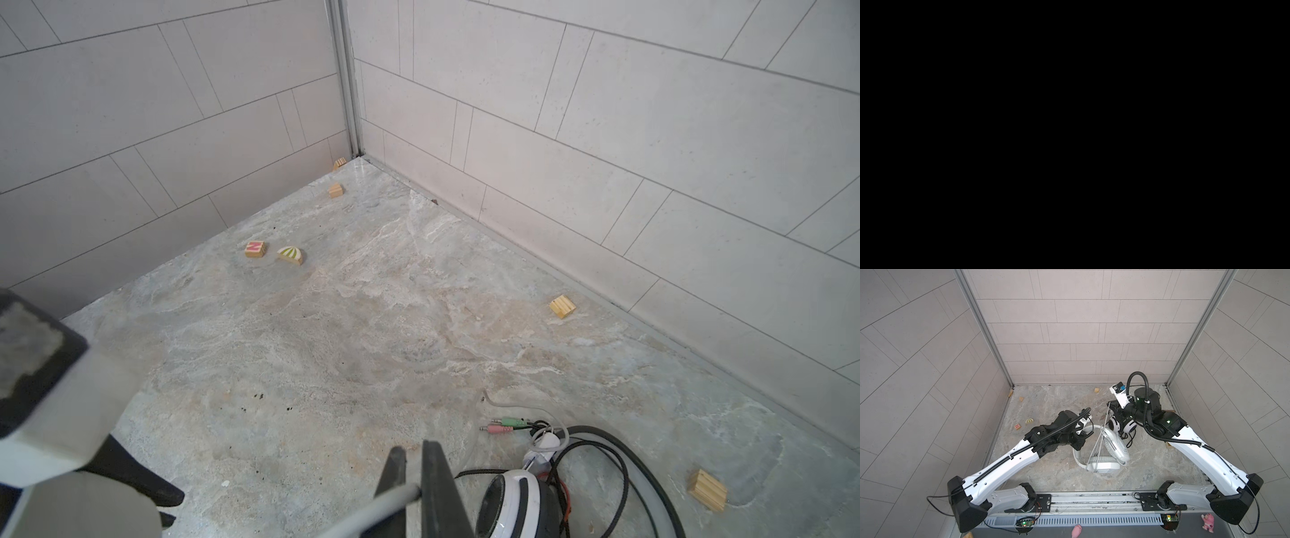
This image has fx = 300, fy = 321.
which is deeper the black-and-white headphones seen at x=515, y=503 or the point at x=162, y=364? the point at x=162, y=364
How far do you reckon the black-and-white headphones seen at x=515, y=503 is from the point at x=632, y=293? 412 millimetres
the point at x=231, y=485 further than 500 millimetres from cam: nope
